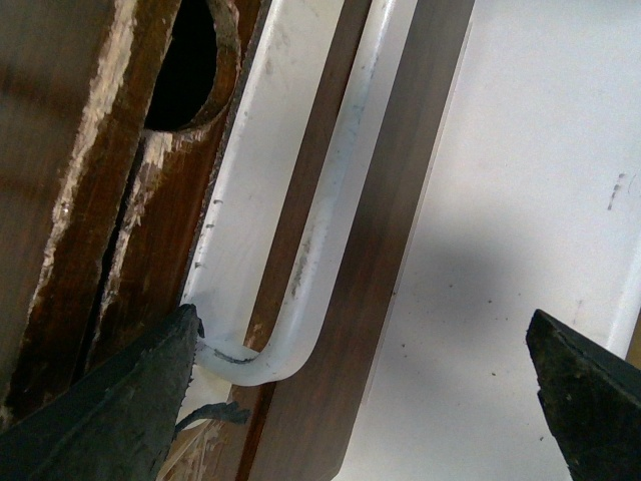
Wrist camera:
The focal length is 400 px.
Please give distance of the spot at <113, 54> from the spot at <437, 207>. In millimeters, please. ~209mm.
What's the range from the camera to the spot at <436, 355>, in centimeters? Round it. ~24cm.
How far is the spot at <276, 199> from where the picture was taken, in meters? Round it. ~0.13m.
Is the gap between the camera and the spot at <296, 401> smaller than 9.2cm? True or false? False.
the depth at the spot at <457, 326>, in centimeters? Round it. ~24cm.
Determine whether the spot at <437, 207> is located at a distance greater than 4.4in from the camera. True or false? True.
